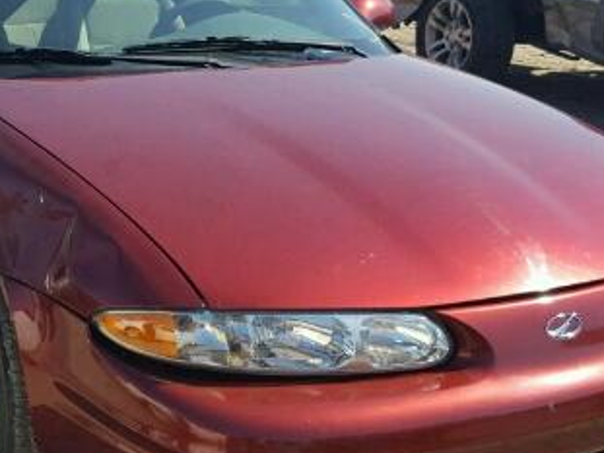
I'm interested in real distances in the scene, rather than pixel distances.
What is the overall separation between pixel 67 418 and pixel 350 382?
24.3 inches

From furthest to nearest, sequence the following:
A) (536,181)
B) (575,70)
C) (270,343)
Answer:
(575,70) → (536,181) → (270,343)

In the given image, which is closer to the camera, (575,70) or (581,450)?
(581,450)

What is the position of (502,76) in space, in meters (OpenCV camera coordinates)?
(1.35, -1.02, 8.57)

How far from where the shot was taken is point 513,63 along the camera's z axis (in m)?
9.89

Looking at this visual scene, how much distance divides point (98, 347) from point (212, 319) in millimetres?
255

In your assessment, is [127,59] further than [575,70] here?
No

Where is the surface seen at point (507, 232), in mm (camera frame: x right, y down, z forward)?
(449, 12, 2768)

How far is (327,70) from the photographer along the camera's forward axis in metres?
3.64

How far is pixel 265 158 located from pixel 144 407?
76cm

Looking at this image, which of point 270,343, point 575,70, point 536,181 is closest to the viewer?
point 270,343

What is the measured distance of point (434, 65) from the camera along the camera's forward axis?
157 inches

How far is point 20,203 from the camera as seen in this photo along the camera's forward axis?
280 centimetres

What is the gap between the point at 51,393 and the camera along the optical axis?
2637mm

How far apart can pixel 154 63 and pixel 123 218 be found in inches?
39.7

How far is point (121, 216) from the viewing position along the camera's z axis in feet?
8.61

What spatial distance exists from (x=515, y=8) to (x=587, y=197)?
5.71 m

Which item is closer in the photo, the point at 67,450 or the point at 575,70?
the point at 67,450

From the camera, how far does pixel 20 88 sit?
10.6 feet

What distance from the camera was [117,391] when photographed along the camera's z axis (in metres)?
2.47

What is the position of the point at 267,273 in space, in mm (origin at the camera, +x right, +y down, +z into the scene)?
(-72, 95, 2534)

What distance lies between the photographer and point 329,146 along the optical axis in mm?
3026

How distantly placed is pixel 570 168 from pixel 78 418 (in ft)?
4.54
